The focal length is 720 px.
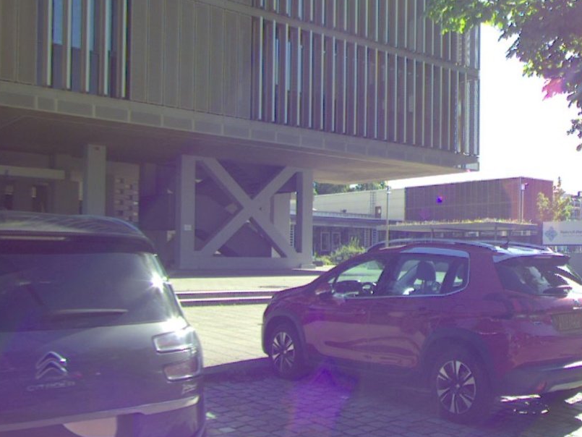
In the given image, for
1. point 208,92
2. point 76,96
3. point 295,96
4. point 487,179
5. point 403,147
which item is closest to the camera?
point 76,96

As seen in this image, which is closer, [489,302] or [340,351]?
[489,302]

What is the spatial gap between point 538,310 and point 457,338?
2.76 feet

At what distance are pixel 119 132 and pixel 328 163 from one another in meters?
10.3

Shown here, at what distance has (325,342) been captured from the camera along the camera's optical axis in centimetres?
755

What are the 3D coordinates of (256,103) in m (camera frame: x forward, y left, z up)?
(25.36, 1.13, 3.84)

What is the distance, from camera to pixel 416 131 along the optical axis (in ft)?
97.9

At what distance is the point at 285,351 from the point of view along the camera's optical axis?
810cm

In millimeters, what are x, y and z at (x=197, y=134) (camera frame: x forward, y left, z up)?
(25374, 3126, 2749)

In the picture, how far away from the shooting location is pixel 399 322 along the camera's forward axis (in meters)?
6.62

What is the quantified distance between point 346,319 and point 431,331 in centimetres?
116

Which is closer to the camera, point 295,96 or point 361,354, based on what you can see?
point 361,354

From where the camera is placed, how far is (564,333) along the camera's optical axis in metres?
5.80

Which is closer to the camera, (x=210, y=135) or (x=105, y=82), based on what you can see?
(x=105, y=82)

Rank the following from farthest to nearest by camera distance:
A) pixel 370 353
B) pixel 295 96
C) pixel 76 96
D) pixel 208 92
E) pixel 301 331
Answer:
pixel 295 96 > pixel 208 92 > pixel 76 96 > pixel 301 331 > pixel 370 353

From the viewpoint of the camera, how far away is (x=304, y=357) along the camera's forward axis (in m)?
7.92

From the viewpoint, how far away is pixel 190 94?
78.1 ft

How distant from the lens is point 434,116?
3026 centimetres

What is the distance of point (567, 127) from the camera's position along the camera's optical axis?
28.2 m

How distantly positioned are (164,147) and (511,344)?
80.2ft

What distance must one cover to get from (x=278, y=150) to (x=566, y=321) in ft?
76.1

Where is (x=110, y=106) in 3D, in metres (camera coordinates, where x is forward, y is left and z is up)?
(22.29, 5.26, 3.18)

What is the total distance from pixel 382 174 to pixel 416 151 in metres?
6.91
